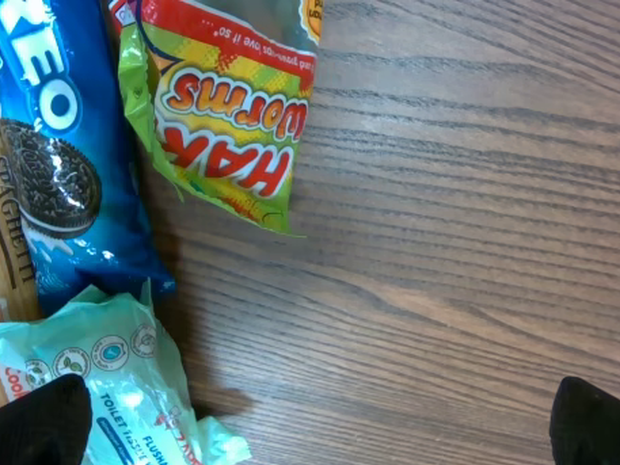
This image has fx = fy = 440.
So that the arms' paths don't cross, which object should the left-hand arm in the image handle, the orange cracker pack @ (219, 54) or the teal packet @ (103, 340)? the teal packet
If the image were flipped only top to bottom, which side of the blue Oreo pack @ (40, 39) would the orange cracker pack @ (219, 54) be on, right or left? right
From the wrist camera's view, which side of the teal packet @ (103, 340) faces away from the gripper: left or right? left
